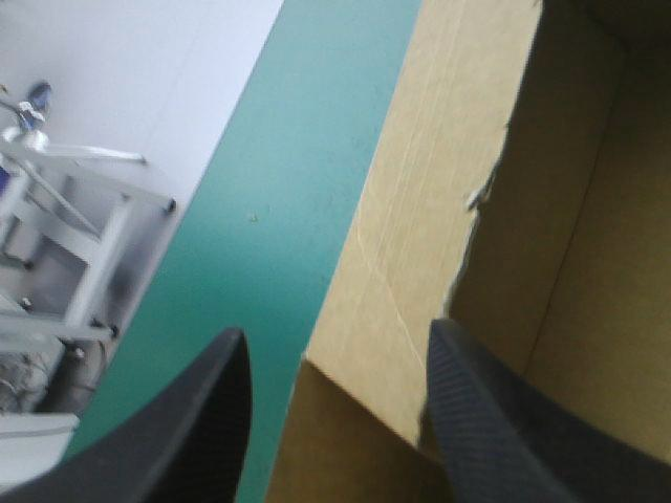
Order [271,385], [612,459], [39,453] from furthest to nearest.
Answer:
[39,453] > [271,385] > [612,459]

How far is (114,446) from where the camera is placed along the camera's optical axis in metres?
0.073

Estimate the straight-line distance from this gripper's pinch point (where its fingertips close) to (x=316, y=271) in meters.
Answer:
0.371

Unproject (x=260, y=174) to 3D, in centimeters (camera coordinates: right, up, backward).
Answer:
(-8.0, 5.8, -58.4)

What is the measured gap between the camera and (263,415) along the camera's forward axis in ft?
1.578

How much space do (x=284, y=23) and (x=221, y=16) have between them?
174.1cm

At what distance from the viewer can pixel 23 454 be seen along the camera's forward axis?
1.579 m

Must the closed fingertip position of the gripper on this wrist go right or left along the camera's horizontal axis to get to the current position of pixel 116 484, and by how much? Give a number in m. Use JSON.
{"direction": "left", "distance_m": 0.027}

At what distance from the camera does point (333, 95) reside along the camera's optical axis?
54.6 cm

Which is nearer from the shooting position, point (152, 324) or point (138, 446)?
point (138, 446)

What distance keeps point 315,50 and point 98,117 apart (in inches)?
93.85

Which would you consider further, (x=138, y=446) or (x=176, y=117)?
(x=176, y=117)

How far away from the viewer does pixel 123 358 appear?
0.649 metres

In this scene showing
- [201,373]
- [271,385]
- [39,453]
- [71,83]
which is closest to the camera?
[201,373]

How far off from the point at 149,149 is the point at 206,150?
0.396 meters

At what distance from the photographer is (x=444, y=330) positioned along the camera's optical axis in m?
0.109

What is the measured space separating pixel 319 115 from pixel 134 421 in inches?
19.45

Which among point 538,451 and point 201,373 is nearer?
point 538,451

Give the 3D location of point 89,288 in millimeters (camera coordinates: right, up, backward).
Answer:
(-896, -235, -1939)

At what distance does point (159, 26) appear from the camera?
2515 millimetres

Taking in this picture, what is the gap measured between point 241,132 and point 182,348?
0.262 metres

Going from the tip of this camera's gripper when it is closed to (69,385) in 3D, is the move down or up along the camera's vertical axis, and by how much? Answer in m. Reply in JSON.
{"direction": "down", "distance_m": 0.590}

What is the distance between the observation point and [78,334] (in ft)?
6.349

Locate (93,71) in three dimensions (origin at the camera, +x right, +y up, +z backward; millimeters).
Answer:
(-1282, 833, -2827)

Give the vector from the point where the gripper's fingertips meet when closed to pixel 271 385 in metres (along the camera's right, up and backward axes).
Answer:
(-0.058, -0.118, -0.366)

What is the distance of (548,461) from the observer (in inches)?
2.57

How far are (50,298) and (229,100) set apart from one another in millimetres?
1229
